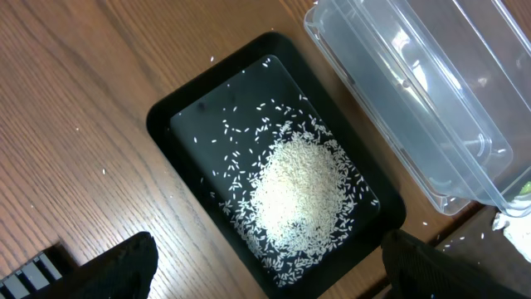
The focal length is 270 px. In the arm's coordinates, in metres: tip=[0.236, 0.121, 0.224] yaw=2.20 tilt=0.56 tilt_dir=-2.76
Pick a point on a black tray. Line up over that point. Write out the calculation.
Black tray: at (226, 88)
Going straight down, the gripper lands at: (238, 194)
Gap right in the picture ~ -0.017 m
Gap up in the picture ~ 0.128 m
Picture right, in the arm's axes = (cos(yaw), sin(yaw)) = (cos(2.20), sin(2.20)) = (-0.589, 0.808)
Picture up, in the arm's axes = (-sin(yaw), cos(yaw)) = (-0.808, -0.589)
Move = gap right * picture right + gap up * picture up = -0.017 * (-0.589, 0.808) + 0.128 * (-0.808, -0.589) = (-0.093, -0.089) m
Goal = tip + move = (0.236, 0.121) + (-0.093, -0.089) = (0.143, 0.032) m
Length of the move = sqrt((-0.093)**2 + (-0.089)**2) = 0.129 m
Lined up already (within 0.02 m)? 0.129 >= 0.02, so no
